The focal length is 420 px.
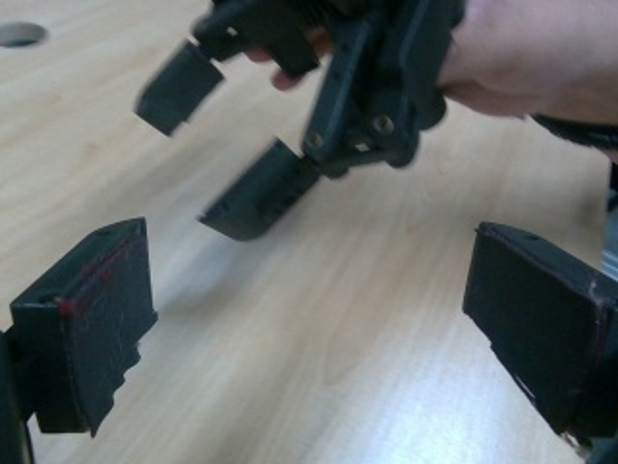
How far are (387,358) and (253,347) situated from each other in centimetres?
7.3

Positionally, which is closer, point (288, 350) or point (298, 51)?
point (298, 51)

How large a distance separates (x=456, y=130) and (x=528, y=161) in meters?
0.07

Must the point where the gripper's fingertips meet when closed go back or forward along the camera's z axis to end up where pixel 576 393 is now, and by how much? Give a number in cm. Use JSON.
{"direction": "back", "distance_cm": 4.1}

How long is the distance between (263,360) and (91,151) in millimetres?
196

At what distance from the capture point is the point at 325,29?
0.19 m

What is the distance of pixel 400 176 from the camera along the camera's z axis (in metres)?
0.34

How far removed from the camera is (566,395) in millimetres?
75

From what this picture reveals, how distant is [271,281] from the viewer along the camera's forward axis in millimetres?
250

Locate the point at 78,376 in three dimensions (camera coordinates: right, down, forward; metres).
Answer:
(-0.037, 0.023, 0.063)

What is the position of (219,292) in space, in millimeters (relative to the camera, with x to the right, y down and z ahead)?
(-52, 35, 238)

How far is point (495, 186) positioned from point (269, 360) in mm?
240

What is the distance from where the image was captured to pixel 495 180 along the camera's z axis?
14.08 inches

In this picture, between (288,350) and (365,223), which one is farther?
(365,223)

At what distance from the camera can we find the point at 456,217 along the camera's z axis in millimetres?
319

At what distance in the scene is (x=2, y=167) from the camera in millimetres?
263

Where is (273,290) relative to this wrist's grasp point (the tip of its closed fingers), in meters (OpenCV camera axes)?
(-0.020, 0.027, 0.132)

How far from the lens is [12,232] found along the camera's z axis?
0.23 m

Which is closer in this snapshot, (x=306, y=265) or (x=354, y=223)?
(x=306, y=265)

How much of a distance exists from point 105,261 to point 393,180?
11.14 inches

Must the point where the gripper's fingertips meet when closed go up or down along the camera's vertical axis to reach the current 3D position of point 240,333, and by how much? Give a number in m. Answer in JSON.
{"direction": "down", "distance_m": 0.047}

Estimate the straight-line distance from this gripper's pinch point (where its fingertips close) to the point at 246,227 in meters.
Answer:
0.04

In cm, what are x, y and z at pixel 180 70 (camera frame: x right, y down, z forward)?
(-5.9, -7.4, 18.8)

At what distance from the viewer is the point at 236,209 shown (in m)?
0.14

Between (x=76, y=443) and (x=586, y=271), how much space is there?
19.8 centimetres

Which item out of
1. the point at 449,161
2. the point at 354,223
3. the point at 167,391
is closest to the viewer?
the point at 167,391

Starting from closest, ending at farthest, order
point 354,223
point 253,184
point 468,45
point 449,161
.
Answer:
1. point 253,184
2. point 468,45
3. point 354,223
4. point 449,161
